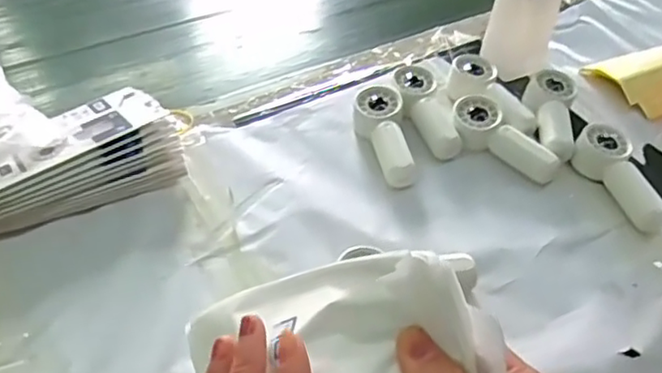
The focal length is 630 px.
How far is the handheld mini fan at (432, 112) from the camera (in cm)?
61.4
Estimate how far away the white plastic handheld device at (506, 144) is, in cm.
58.9
